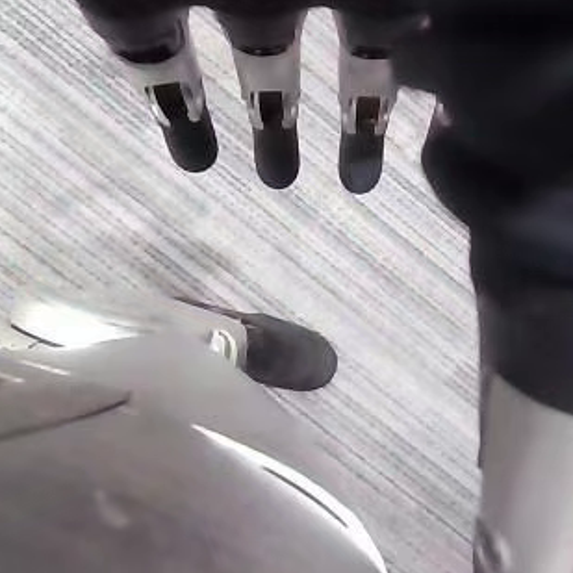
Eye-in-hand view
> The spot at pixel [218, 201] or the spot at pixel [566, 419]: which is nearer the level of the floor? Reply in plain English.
The one that's lower is the spot at pixel [218, 201].
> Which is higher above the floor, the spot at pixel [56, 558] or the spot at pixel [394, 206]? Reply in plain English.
The one that's higher is the spot at pixel [56, 558].
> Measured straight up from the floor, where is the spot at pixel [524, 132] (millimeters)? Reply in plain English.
The spot at pixel [524, 132] is 513 millimetres above the floor.
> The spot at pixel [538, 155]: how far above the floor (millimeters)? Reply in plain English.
The spot at pixel [538, 155] is 512 millimetres above the floor.
